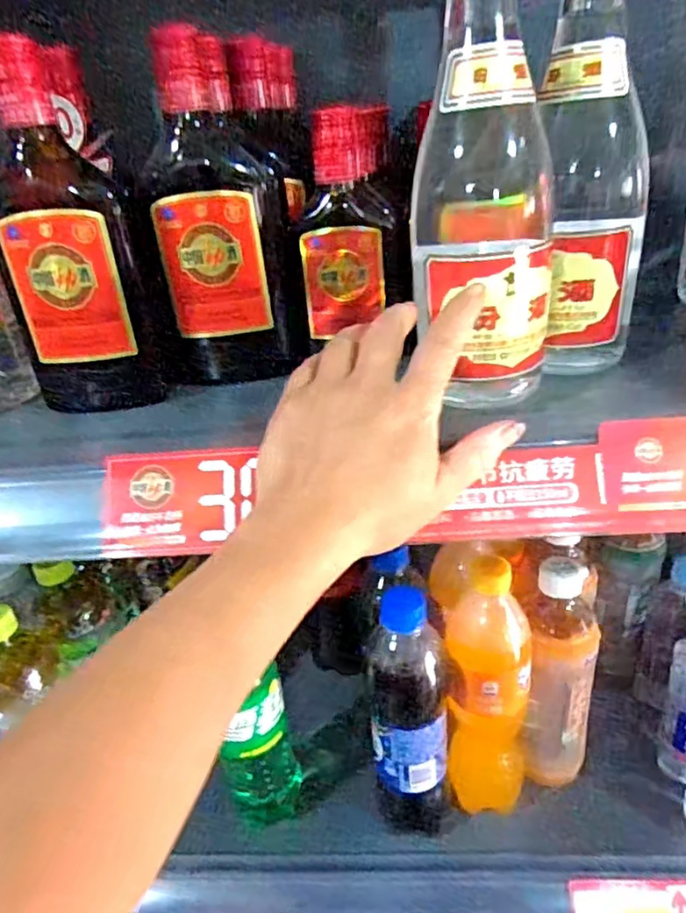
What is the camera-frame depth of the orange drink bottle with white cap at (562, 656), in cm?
49.1
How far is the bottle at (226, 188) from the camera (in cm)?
39.8
